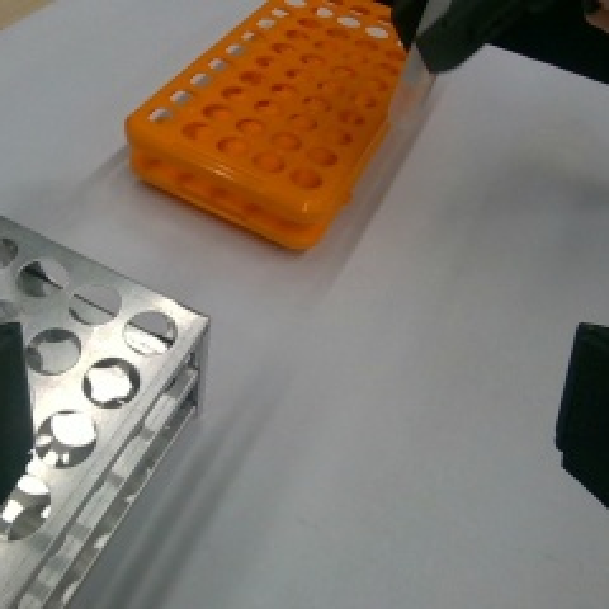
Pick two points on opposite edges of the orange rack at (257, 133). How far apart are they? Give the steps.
Real size ≈ 12.4 cm
Edge pixels: (197, 61), (375, 146)
Apparent size = √((375 − 197)² + (146 − 61)²) = 197 px
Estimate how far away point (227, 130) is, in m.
0.309
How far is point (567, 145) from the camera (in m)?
0.418
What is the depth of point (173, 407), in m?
0.214
